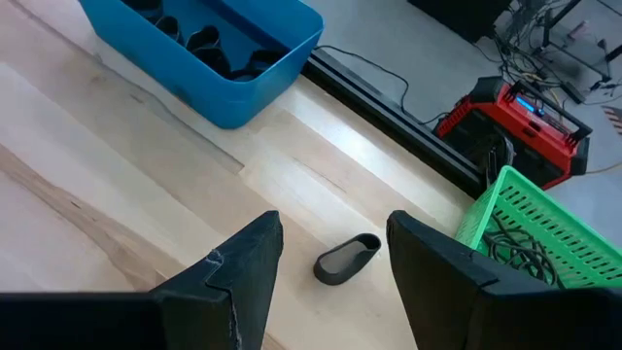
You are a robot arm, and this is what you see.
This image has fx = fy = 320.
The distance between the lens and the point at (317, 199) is 26 cm.
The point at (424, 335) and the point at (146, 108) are 26 cm apart.
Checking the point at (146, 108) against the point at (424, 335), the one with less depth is the point at (424, 335).
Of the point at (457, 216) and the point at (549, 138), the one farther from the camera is the point at (549, 138).
